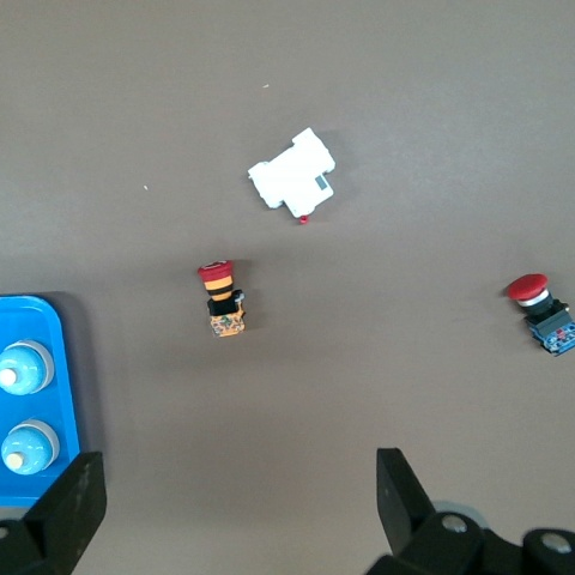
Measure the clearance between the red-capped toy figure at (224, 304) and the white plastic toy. 7.1 cm.
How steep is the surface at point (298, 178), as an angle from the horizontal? 1°.
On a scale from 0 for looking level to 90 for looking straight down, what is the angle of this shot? 78°.
